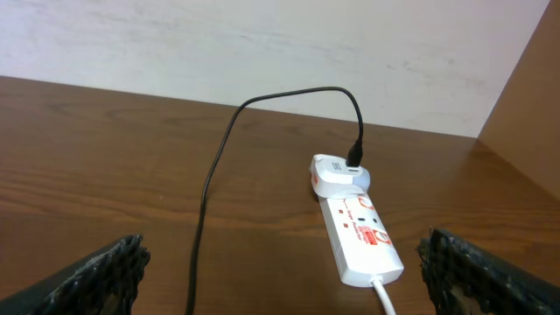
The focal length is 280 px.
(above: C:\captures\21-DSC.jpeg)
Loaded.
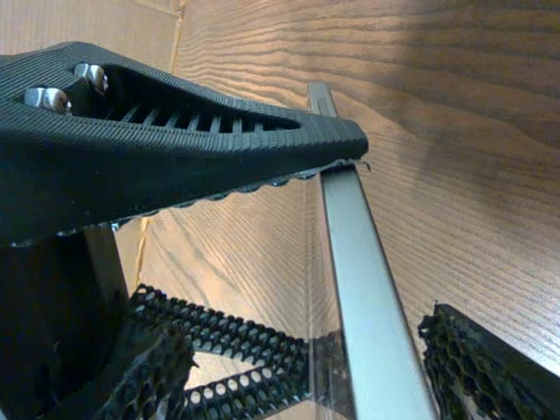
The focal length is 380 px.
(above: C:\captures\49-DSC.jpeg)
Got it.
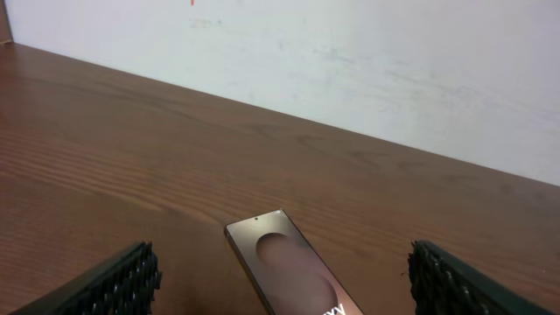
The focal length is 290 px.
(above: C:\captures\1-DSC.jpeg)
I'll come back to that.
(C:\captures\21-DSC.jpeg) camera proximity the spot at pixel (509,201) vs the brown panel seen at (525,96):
spot at pixel (509,201)
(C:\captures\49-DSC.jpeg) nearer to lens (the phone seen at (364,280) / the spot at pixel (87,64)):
phone seen at (364,280)
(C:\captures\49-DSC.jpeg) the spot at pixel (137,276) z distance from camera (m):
0.764
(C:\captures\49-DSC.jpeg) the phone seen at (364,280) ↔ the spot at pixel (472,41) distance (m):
0.182
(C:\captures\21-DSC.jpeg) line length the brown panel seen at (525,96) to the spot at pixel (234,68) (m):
0.588
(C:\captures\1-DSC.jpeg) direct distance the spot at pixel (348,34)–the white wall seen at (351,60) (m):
0.049
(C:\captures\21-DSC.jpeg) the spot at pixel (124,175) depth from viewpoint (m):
0.374
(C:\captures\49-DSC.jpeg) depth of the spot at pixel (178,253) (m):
0.553
